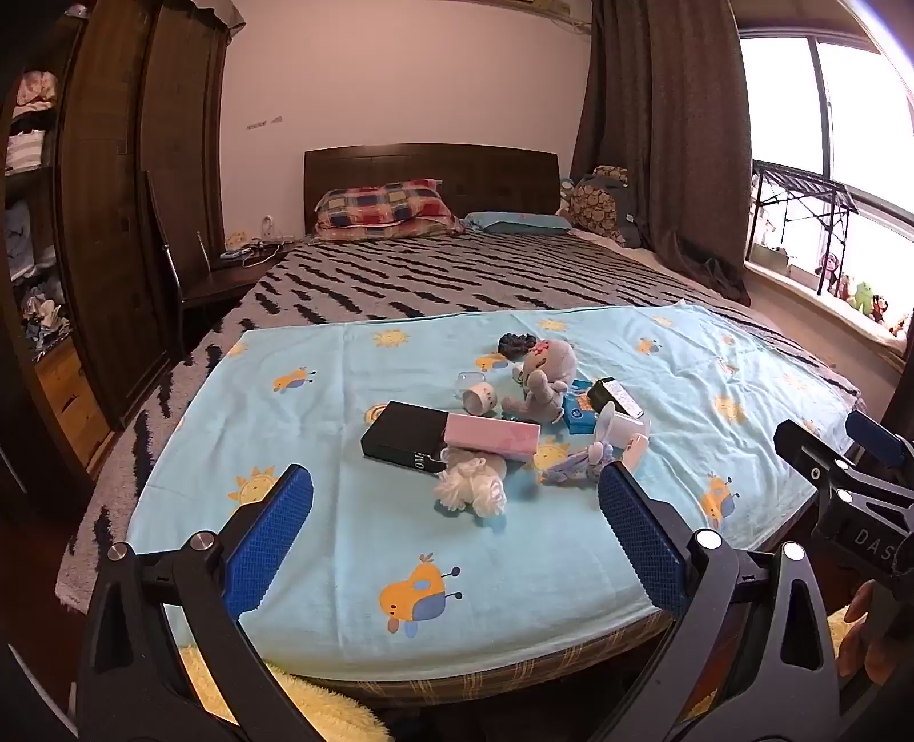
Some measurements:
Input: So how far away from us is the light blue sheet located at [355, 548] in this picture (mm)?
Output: ~236 millimeters
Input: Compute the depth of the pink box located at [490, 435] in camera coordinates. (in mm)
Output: ~270 millimeters
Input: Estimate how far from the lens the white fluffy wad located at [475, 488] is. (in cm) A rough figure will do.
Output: ~26 centimeters
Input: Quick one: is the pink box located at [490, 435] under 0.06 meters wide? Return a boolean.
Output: True
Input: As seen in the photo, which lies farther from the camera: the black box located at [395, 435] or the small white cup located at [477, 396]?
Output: The small white cup
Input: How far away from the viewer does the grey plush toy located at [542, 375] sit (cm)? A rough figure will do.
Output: ~34 centimeters
